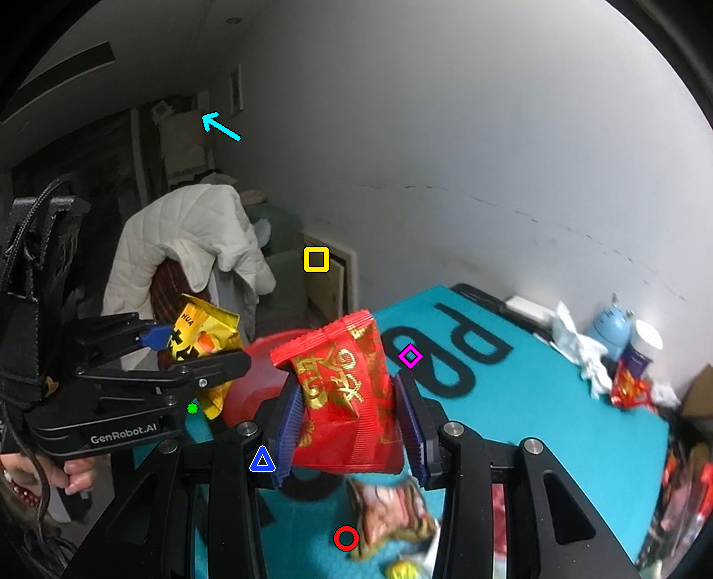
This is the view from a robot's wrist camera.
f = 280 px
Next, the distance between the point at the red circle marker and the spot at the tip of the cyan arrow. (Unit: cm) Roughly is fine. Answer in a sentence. Measured point to point, the point at the red circle marker and the spot at the tip of the cyan arrow are 333 centimeters apart.
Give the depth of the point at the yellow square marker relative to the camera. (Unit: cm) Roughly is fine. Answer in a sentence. The distance from the camera to the point at the yellow square marker comes out to 114 centimeters.
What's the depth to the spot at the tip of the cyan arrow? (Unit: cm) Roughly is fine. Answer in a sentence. The spot at the tip of the cyan arrow sits 212 centimeters from the camera.
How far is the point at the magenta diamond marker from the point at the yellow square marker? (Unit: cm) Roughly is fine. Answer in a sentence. The 3D distance between the point at the magenta diamond marker and the point at the yellow square marker comes to 82 centimeters.
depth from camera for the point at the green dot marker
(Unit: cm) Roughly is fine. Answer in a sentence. From the lens, the point at the green dot marker is about 30 centimeters away.
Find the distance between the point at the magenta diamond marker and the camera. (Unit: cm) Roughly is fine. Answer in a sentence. The distance between the lens and the point at the magenta diamond marker is 40 centimeters.
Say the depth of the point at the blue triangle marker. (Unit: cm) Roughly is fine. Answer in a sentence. The depth of the point at the blue triangle marker is 6 centimeters.
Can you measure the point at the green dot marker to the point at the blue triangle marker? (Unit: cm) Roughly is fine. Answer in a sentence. Between the point at the green dot marker and the point at the blue triangle marker, the distance is 32 centimeters.
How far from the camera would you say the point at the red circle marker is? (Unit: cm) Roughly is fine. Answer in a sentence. In camera coordinates, the point at the red circle marker has a depth of 19 centimeters.
